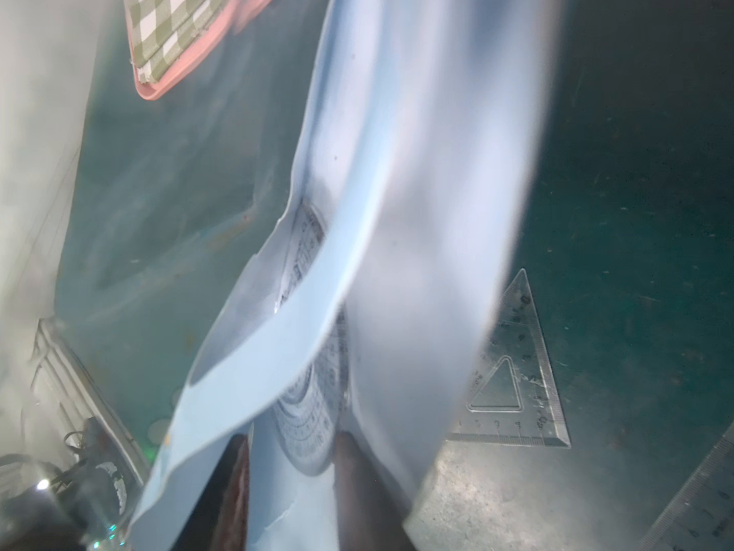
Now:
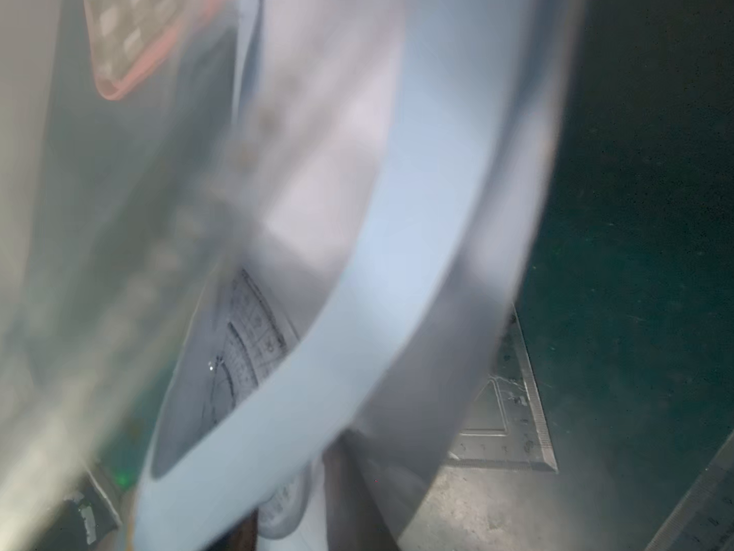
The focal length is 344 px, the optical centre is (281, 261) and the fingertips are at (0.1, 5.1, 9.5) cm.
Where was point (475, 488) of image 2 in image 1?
[489, 463]
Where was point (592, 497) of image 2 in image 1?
[604, 471]
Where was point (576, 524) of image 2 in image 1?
[587, 496]
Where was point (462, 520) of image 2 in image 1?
[476, 493]
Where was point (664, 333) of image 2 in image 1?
[677, 312]
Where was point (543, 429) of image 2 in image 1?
[556, 405]
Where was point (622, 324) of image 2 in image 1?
[636, 304]
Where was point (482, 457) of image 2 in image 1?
[495, 433]
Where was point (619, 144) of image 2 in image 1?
[634, 131]
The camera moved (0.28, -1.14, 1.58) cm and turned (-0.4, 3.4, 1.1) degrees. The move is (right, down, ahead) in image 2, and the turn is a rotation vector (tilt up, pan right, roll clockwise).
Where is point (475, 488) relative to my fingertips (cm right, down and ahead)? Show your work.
Same point in image 1: (489, 463)
Lens distortion: small
Without the rotation = (489, 463) rotated by (0.4, -3.4, -1.1) degrees = (465, 449)
Shift in y = 449 - 488 = -39 px
Pixels from centre = 449 - 261 = 188 px
Depth = (focal length × move down - pixels from centre × move ahead) / shift = (344 × (-1.14) - 188 × 1.58) / (-39) = (-392.16 - 297.04) / (-39) = -689.2 / (-39) = 17.7 cm
Right of the camera ≈ 10.0 cm
Down from the camera ≈ 11.0 cm
From the fingertips = (right, down, depth) - fingertips = (10.0, 11.0, 17.7) - (0.1, 5.1, 9.5) = (9.9, 5.9, 8.2) cm
Between the fingers? no
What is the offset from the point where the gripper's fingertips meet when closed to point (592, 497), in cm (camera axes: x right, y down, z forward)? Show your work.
Same point in image 1: (604, 471)
Lens distortion: small
Without the rotation = (604, 471) rotated by (0.4, -3.4, -1.1) degrees = (570, 451)
Shift in y = 451 - 497 = -46 px
Pixels from centre = 451 - 261 = 190 px
Depth = (focal length × move down - pixels from centre × move ahead) / shift = (344 × (-1.14) - 190 × 1.58) / (-46) = (-392.16 - 300.2) / (-46) = -692.36 / (-46) = 15.1 cm
Right of the camera ≈ 13.7 cm
Down from the camera ≈ 9.8 cm
From the fingertips = (right, down, depth) - fingertips = (13.7, 9.8, 15.1) - (0.1, 5.1, 9.5) = (13.6, 4.7, 5.6) cm
Between the fingers? no
